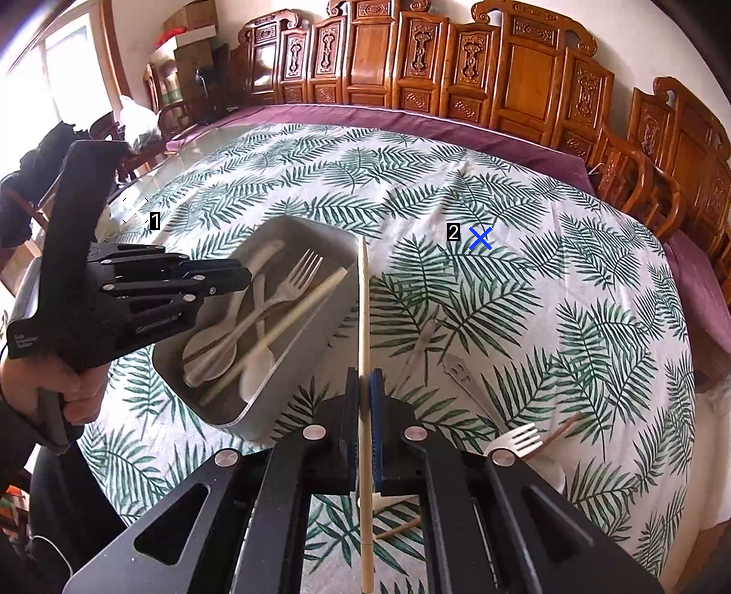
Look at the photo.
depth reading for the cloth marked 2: 33.2 cm
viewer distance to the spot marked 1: 46.9 cm
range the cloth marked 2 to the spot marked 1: 71.6 cm
